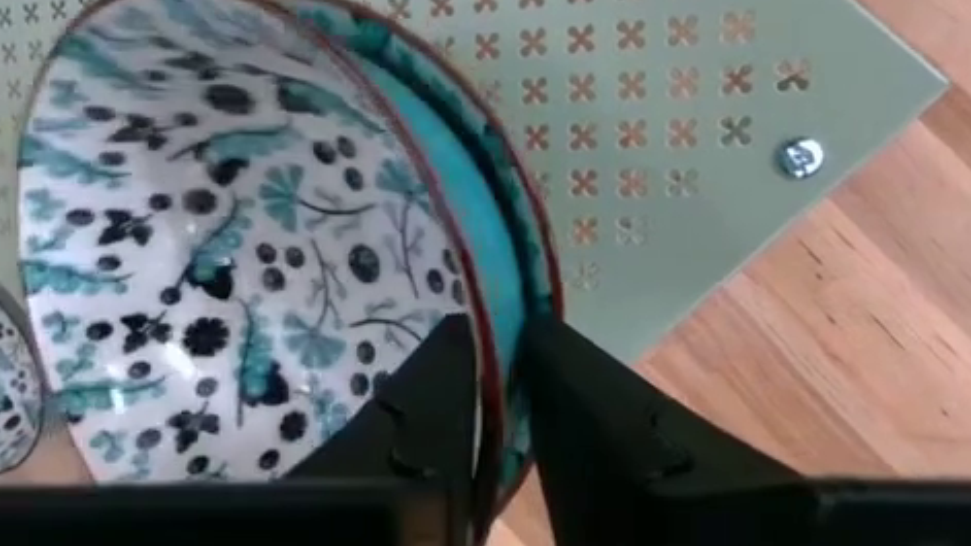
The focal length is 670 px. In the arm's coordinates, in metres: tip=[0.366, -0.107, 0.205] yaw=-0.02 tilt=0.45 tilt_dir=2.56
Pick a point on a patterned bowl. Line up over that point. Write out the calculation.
Patterned bowl: pixel (233, 266)
Going straight down, the gripper lands at: (579, 276)
Error right in the picture ≈ -0.074 m
Error up in the picture ≈ 0.004 m
Picture right, in the arm's axes = (cos(yaw), sin(yaw)) = (cos(-0.02), sin(-0.02)) = (1.000, -0.020)
Picture up, in the arm's axes = (-sin(yaw), cos(yaw)) = (0.020, 1.000)
Move = error right × picture right + error up × picture up = -0.074 × (1.000, -0.020) + 0.004 × (0.020, 1.000) = (-0.074, 0.005) m
Target = tip + move = (0.366, -0.107) + (-0.074, 0.005) = (0.292, -0.102) m
Length of the move = √((-0.074)² + 0.005²) = 0.074 m
Lined up to begin with (within 0.02 m)? 0.074 ≥ 0.02, so no
